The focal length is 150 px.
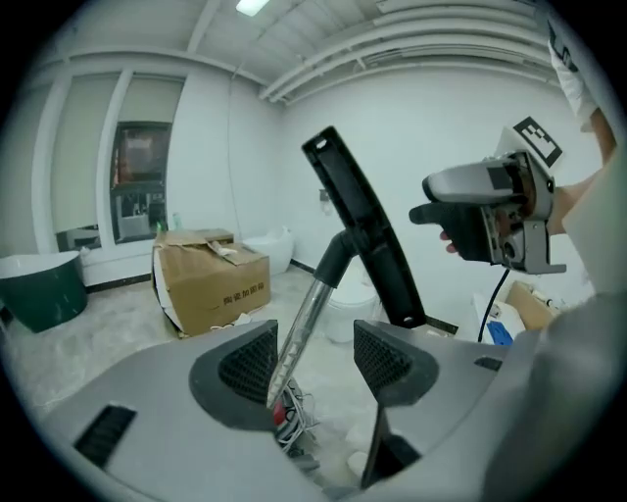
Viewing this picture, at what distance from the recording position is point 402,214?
1.20 m

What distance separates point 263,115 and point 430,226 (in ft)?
8.54

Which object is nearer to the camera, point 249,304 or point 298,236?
point 249,304

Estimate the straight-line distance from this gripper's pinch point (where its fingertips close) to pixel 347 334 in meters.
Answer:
0.97

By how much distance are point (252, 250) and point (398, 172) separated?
5.004 feet

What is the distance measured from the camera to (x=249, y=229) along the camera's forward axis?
2056 mm

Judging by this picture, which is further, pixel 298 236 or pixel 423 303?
pixel 298 236

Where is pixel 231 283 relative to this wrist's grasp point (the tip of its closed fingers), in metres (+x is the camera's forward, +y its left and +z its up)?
(0.839, 0.604, -0.198)

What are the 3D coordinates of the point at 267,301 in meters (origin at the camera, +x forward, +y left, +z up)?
(1.305, 0.449, -0.499)

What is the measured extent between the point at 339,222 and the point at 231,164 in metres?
1.59

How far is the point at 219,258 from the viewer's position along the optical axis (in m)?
0.88

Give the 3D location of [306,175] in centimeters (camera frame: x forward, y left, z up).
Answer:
(180.4, 12.5, 94.7)

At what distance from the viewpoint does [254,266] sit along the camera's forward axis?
1.09 meters

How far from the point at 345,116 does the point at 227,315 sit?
88.67 inches

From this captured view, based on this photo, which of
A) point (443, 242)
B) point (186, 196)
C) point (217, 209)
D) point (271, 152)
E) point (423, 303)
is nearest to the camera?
point (443, 242)

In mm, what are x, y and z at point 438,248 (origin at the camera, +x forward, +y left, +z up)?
(1046, -1046, 0)

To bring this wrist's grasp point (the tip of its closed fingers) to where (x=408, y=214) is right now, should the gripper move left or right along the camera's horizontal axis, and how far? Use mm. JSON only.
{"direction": "right", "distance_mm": 815}

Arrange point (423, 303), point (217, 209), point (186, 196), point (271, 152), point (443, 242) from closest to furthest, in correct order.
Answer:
point (443, 242), point (423, 303), point (186, 196), point (217, 209), point (271, 152)

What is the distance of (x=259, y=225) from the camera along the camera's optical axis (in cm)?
214.5

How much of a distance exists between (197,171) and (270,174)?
1031mm

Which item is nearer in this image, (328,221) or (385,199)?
(385,199)

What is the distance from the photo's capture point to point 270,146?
75.98 inches

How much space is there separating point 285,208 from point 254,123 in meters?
1.37

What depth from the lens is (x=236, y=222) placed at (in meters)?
1.89

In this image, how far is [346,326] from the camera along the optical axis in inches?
33.36

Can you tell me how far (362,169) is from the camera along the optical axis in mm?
1343

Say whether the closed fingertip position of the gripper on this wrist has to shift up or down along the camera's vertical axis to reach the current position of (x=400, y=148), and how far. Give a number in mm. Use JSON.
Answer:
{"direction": "up", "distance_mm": 966}
